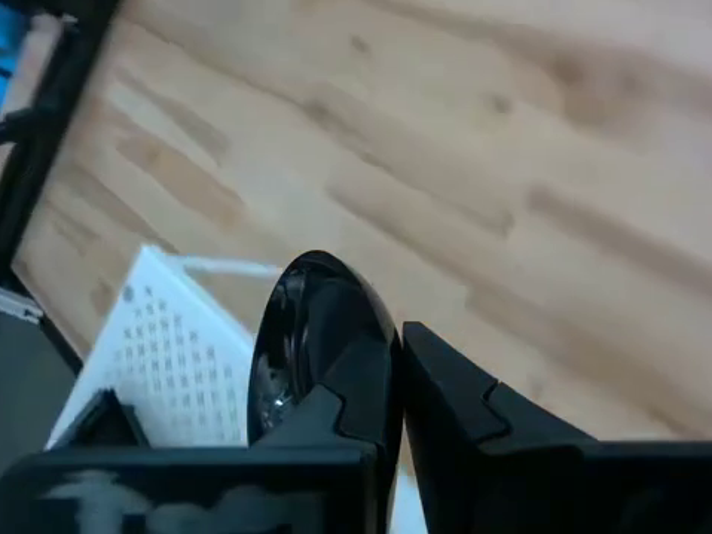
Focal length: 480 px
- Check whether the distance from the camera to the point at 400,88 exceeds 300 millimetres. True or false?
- true
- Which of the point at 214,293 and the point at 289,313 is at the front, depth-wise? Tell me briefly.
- Looks like the point at 289,313.
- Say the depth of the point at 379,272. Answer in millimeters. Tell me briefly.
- Estimated at 390 millimetres.
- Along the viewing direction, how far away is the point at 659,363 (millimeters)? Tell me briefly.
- The point at 659,363 sits about 291 millimetres away.
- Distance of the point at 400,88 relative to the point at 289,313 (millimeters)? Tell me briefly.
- Just about 315 millimetres.
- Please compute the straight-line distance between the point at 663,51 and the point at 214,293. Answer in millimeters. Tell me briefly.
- Around 410 millimetres, point to point.
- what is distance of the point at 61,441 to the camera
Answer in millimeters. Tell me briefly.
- Somewhere near 294 millimetres.
